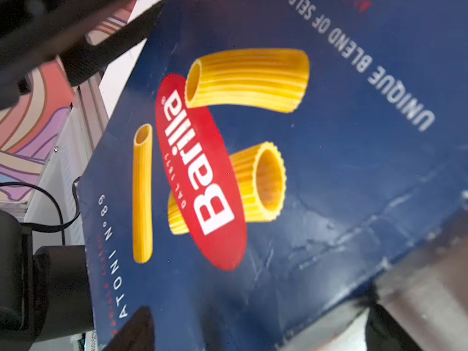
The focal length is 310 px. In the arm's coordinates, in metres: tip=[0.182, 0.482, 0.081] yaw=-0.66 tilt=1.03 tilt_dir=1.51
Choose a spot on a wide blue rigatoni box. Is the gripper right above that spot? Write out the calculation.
Wide blue rigatoni box: at (384, 54)
Where the gripper would land: (250, 321)
Error right in the image ≈ 0.052 m
Error up in the image ≈ 0.060 m
Image right, in the arm's axes = (cos(yaw), sin(yaw)) = (cos(-0.66), sin(-0.66)) = (0.790, -0.613)
Image up, in the arm's axes = (-sin(yaw), cos(yaw)) = (0.613, 0.790)
Move = error right × image right + error up × image up = 0.052 × (0.790, -0.613) + 0.060 × (0.613, 0.790) = (0.078, 0.016) m
New position = tip + move = (0.182, 0.482) + (0.078, 0.016) = (0.260, 0.498) m
Length of the move = √(0.078² + 0.016²) = 0.080 m
Lined up (within 0.02 m)? 0.080 ≥ 0.02, so no
